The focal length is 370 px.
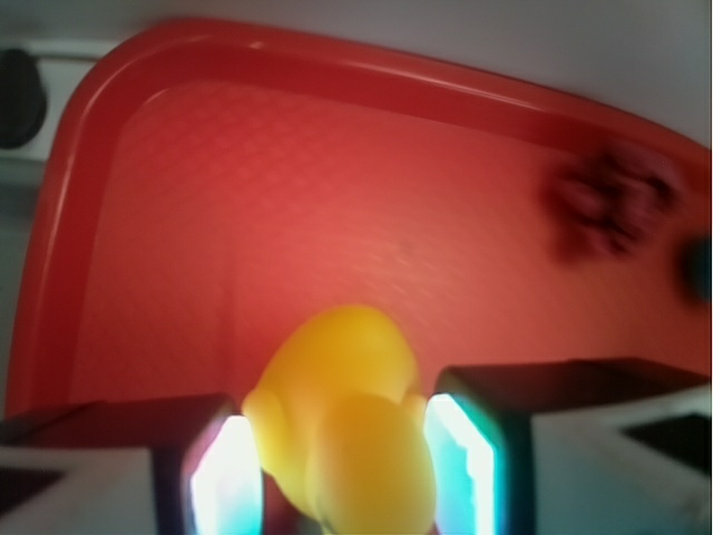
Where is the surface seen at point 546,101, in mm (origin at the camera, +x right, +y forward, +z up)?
(89, 150, 73)

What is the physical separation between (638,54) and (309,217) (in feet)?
0.47

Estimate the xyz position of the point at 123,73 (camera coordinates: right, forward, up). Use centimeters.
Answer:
(-8.5, 13.7, 7.9)

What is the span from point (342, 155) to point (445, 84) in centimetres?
5.1

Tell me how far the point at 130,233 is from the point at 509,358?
0.17 meters

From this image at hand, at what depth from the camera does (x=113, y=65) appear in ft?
0.45

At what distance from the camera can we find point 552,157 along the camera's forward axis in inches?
6.36

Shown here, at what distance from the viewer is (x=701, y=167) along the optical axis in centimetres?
16.2

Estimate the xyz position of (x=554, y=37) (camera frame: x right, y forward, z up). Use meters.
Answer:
(0.080, 0.128, 0.088)

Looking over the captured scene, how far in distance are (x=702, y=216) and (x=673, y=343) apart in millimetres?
68

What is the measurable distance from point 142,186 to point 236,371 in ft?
0.27

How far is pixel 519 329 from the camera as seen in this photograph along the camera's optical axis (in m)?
0.16

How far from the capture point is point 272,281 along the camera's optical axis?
0.487 ft

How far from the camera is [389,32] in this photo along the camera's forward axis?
13.9 centimetres

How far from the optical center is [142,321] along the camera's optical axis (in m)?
0.14

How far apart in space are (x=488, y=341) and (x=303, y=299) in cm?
8.2

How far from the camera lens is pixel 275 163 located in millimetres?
148

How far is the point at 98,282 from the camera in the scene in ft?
0.47
